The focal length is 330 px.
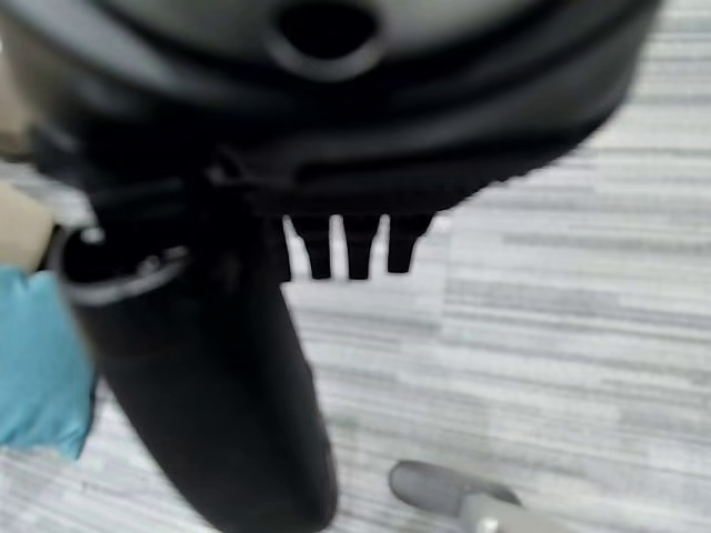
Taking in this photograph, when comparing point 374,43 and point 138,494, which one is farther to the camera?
point 138,494

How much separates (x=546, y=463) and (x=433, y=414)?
17.3 centimetres

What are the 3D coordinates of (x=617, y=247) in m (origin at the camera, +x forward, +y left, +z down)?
(0.565, -0.444, -0.050)

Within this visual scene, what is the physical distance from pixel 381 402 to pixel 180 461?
0.538 metres

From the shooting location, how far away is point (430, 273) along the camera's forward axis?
632 mm

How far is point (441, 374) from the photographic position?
0.574 meters

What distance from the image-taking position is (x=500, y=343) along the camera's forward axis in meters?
0.566

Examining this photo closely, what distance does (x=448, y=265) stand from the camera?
628 millimetres

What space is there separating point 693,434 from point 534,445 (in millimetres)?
215

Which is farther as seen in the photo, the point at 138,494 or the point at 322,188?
the point at 138,494

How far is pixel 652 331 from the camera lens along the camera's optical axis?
0.518 meters

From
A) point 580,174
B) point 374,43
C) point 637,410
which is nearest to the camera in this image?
point 374,43

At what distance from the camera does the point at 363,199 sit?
0.072 m

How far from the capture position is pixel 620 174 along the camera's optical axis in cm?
59.8

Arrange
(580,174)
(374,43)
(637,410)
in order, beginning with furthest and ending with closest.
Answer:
1. (580,174)
2. (637,410)
3. (374,43)

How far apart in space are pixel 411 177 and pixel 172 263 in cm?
4.9

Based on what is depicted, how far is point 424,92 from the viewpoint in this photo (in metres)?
0.052

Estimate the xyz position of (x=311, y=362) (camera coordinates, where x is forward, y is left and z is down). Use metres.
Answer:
(0.644, 0.082, 0.166)

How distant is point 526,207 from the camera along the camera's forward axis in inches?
24.58

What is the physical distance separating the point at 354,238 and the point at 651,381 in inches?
23.87

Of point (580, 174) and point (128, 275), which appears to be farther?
point (580, 174)

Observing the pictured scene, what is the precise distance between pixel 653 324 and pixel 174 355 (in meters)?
0.680

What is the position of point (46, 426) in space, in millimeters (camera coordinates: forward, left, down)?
(616, 573, 280)
